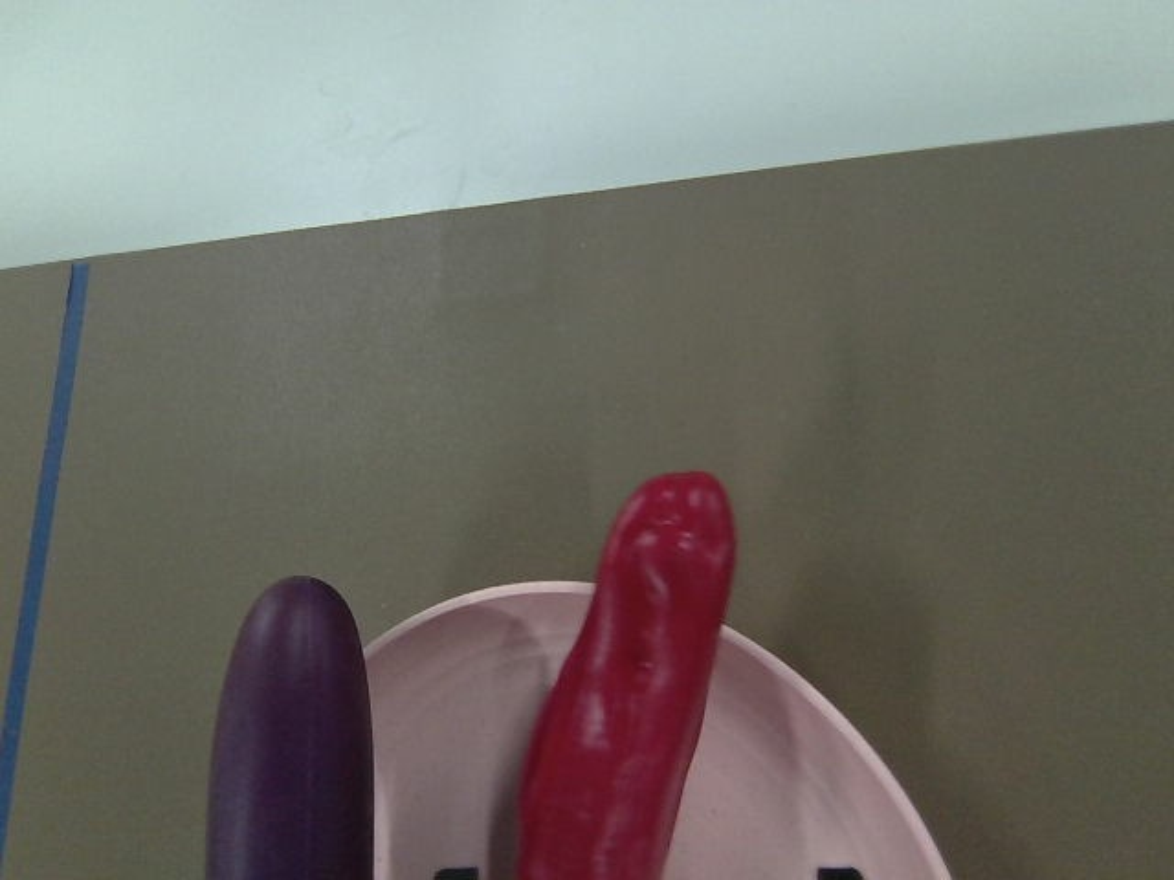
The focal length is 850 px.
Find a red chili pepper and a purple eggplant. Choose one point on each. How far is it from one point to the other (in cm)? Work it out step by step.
Red chili pepper: pixel (633, 695), depth ~ 20.7 cm
Purple eggplant: pixel (288, 734), depth ~ 20.0 cm
Gap in the image plane ~ 8.2 cm
Depth gap = 20.7 - 20.0 = 0.7 cm
Straight-line distance = sqrt(gap in the image plane**2 + depth gap**2) = sqrt(8.2**2 + 0.7**2) = 8.2 cm
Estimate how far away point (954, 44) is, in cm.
34.9
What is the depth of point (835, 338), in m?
0.246
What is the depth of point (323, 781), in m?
0.201
